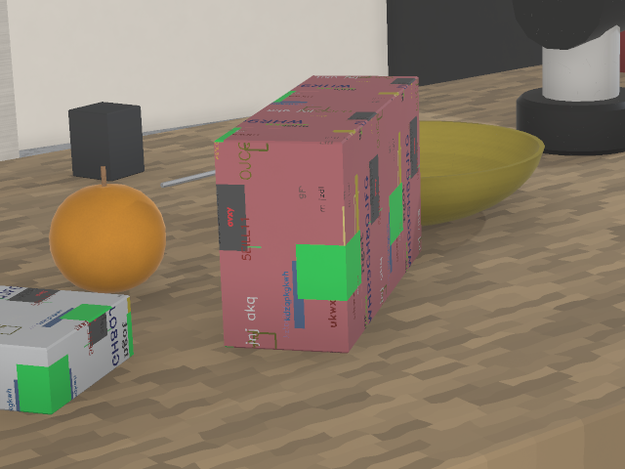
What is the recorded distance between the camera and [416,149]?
2.901ft

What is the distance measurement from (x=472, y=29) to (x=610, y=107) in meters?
3.395

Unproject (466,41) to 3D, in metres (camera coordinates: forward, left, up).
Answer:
(4.506, -0.419, 0.526)

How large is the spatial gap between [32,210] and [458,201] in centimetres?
27.8

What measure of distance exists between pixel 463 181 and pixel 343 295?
0.639ft

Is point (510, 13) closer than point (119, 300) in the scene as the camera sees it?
No

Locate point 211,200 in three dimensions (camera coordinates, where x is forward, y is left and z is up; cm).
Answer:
(104.0, 6.4, 2.1)

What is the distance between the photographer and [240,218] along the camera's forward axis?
74.2cm

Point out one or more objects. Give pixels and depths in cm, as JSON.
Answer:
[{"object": "block", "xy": [106, 141], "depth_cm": 109.6}, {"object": "box", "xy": [318, 211], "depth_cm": 73.1}]

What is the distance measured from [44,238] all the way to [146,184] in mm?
142

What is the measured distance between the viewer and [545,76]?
1150 mm

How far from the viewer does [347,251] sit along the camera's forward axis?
73.6cm

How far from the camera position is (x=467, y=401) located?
68.3 cm

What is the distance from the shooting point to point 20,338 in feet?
2.263

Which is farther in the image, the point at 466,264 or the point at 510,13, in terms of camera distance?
the point at 510,13

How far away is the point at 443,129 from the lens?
3.466 ft

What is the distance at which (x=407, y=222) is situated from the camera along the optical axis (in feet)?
2.845

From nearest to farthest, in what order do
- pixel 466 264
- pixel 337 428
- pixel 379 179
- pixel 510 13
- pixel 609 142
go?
pixel 337 428 < pixel 379 179 < pixel 466 264 < pixel 609 142 < pixel 510 13
